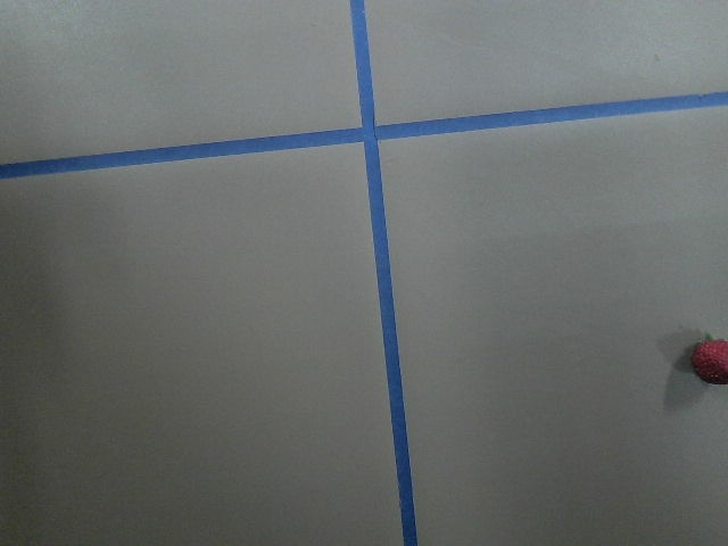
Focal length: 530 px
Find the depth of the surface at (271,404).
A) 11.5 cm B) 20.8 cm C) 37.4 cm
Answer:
C)
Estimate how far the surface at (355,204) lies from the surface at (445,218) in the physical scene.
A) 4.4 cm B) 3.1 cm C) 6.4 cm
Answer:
C)
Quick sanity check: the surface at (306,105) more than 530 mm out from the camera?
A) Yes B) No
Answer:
B)
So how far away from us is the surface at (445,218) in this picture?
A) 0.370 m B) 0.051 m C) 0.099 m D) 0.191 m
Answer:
A)
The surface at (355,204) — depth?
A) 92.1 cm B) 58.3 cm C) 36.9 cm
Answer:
C)
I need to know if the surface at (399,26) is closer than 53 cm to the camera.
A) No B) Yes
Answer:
B)
